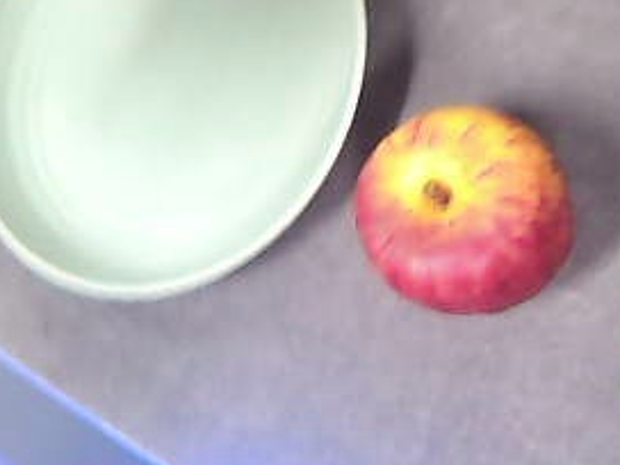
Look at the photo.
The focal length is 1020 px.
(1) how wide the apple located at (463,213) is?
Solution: My estimate is 0.071 metres.
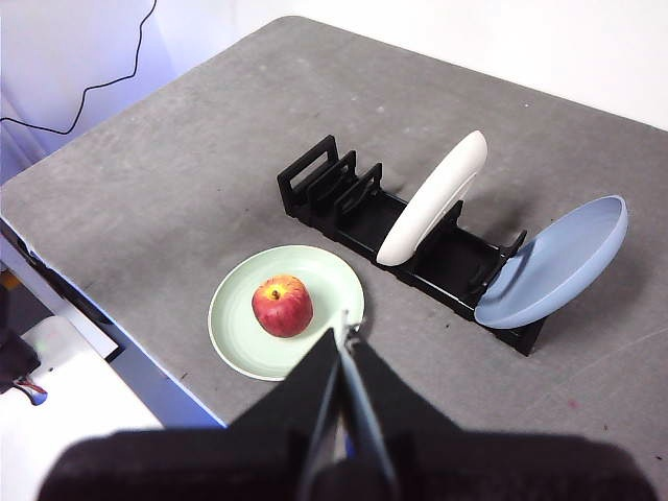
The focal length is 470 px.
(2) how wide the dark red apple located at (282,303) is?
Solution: My estimate is 0.066 metres.
